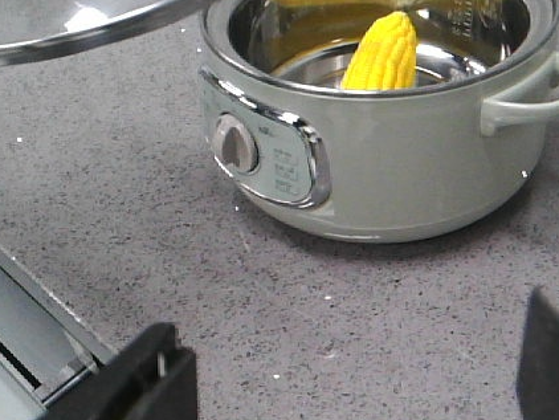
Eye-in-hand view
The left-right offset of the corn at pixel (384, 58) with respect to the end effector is 1 in right.
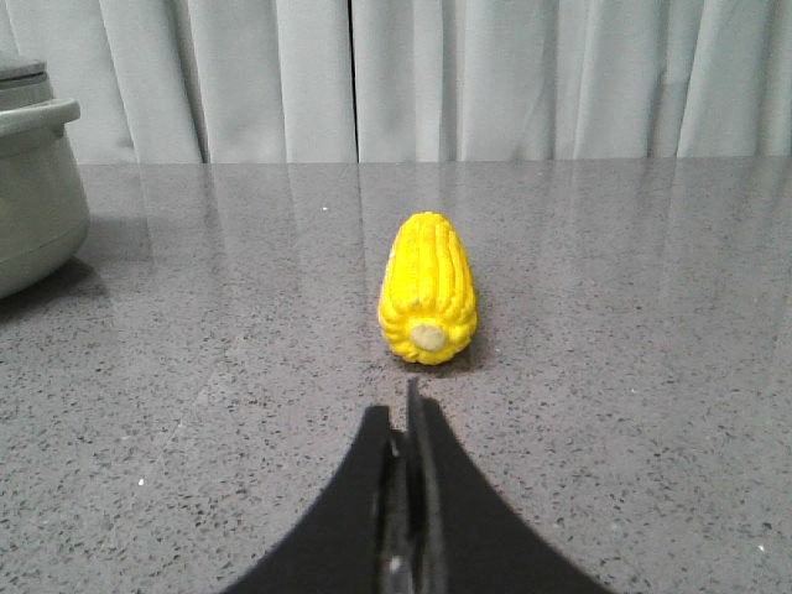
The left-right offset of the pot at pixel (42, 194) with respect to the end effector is 9 in left.
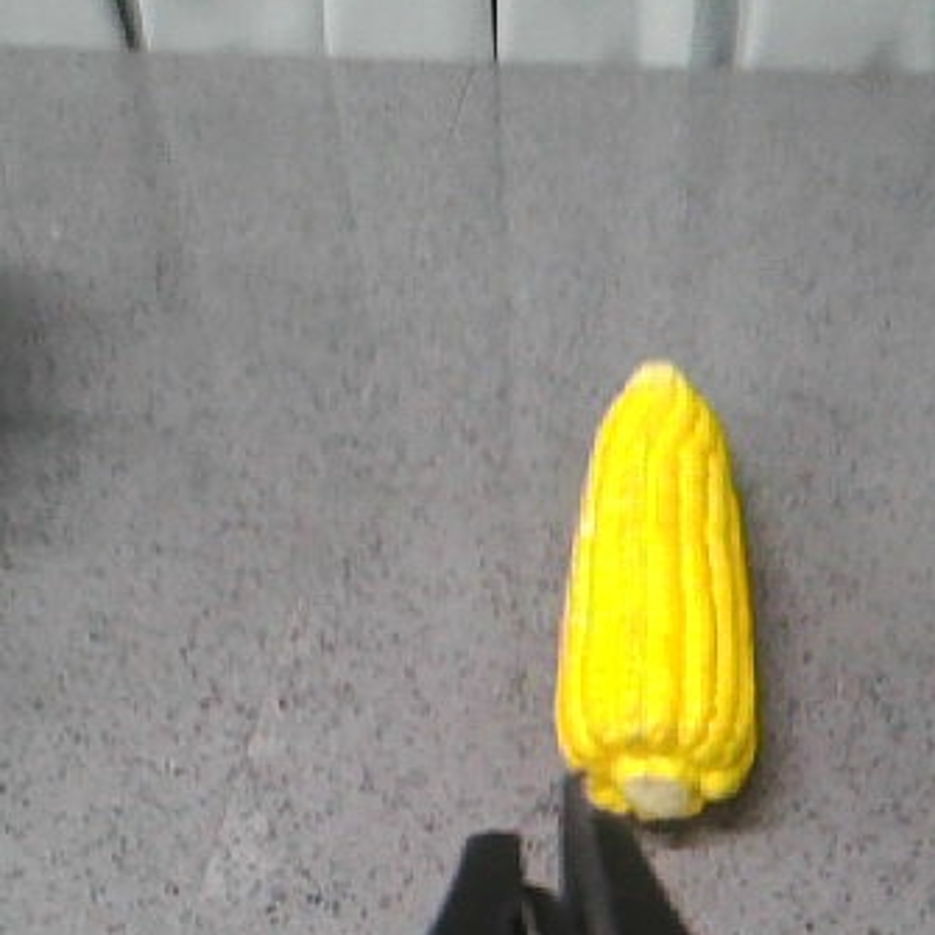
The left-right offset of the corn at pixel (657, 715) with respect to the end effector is 1 in right.
